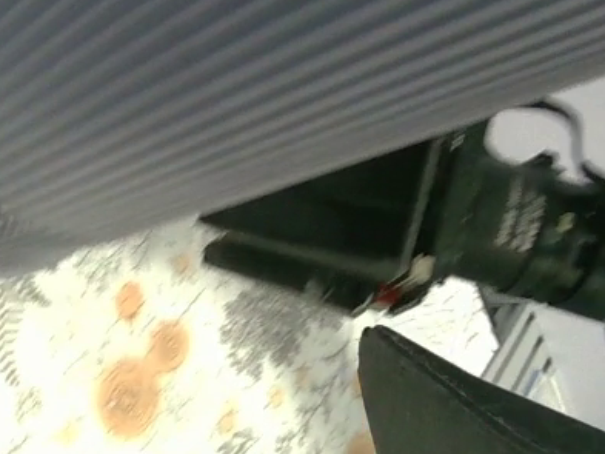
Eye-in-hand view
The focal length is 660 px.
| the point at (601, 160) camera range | 63.5 cm |
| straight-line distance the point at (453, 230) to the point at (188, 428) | 21.2 cm |
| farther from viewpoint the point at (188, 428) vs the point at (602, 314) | the point at (188, 428) |
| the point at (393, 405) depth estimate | 13.1 cm |
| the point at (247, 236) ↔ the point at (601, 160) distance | 46.8 cm |
